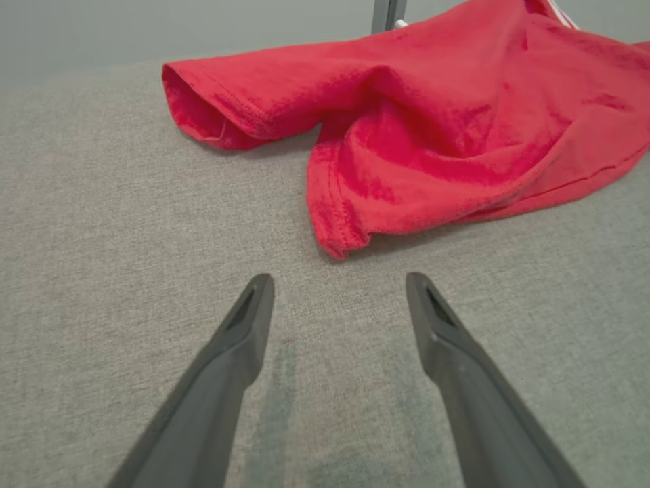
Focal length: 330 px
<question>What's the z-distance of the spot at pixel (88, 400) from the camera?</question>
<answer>5.1 inches.</answer>
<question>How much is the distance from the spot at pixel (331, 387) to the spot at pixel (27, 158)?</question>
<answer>9.1 inches.</answer>
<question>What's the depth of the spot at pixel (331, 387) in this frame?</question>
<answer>5.2 inches.</answer>
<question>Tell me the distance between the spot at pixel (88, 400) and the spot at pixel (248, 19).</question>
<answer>22.7 inches.</answer>
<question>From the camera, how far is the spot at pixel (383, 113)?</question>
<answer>7.3 inches.</answer>
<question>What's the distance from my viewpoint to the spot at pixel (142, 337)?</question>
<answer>5.6 inches.</answer>
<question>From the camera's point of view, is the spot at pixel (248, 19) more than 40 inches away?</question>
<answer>No.</answer>
